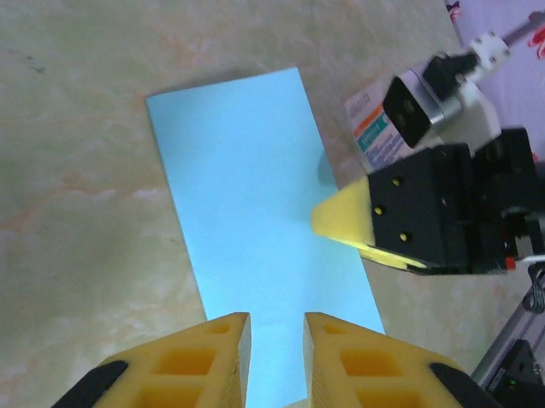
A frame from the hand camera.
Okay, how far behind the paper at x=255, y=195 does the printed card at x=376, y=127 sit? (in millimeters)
Roughly 130 millimetres

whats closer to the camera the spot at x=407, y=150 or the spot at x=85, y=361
The spot at x=85, y=361

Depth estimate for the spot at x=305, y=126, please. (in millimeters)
Roughly 216 millimetres

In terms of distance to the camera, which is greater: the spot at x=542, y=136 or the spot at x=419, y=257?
The spot at x=542, y=136

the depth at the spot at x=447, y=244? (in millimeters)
Roughly 155 millimetres

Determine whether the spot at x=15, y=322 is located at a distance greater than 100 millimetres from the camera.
Yes

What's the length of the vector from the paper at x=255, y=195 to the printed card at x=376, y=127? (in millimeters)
Roughly 188 millimetres

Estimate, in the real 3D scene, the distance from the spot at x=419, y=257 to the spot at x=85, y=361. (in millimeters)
Roughly 163 millimetres

